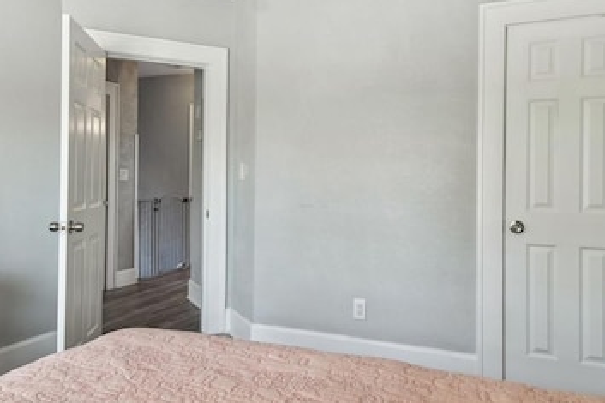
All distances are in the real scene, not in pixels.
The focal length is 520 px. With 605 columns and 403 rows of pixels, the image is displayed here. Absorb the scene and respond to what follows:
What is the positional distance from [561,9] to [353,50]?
112cm

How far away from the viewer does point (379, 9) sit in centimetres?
301

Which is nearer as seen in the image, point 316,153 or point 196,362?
point 196,362

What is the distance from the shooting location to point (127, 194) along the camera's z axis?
17.8 ft

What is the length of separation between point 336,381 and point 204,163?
261cm

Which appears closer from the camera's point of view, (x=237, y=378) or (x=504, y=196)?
(x=237, y=378)

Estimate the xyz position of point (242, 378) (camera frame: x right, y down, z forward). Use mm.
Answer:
(-160, 471, 1408)

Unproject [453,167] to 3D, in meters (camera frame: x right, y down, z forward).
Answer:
(0.84, -0.19, 2.88)

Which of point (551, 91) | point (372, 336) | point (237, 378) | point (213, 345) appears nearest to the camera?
point (237, 378)

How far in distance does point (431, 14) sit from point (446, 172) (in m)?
0.89

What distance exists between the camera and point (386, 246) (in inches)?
121

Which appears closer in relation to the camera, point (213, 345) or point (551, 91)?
point (213, 345)

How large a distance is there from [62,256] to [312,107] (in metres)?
1.65

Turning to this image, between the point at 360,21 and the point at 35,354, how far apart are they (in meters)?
2.81

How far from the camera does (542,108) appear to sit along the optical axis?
104 inches

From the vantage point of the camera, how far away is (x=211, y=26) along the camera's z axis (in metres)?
3.60

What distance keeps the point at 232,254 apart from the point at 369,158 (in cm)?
127

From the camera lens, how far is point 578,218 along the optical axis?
2604 millimetres

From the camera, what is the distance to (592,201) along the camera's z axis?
8.46 feet

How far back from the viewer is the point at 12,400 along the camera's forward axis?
1.25 m

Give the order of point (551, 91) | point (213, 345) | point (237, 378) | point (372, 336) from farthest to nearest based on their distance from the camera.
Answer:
point (372, 336) > point (551, 91) > point (213, 345) > point (237, 378)

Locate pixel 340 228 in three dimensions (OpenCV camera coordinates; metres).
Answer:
(0.23, 0.16, 3.19)

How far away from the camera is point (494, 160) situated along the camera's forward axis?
2.75 metres
